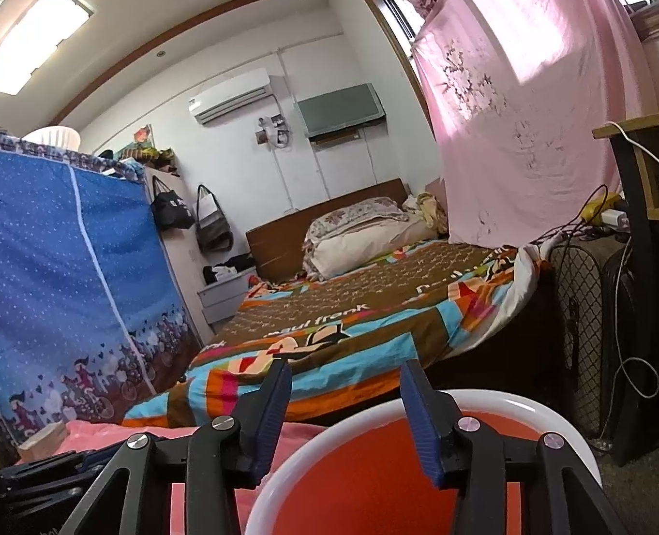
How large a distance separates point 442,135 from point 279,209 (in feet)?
5.162

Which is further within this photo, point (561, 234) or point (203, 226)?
point (203, 226)

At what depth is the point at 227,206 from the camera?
260.3cm

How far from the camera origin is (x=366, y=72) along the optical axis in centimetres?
237.9

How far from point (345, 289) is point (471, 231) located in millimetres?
724

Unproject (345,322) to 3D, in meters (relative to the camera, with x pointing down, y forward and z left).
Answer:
(0.168, 0.904, -0.048)

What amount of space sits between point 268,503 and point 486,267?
0.892 m

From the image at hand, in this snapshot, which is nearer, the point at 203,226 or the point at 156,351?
the point at 156,351

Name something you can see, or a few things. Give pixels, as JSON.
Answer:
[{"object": "blue fabric wardrobe", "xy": [54, 281]}]

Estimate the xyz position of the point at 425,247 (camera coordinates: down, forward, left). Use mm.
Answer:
(-128, 1753, -580)

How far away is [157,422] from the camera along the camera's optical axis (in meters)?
0.553

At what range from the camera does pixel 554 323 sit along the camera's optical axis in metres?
0.537

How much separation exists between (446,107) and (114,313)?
1.955m

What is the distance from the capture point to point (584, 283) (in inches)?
17.09

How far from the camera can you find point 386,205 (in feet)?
6.744

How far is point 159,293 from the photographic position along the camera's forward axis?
5.264 ft

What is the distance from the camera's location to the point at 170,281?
1783mm
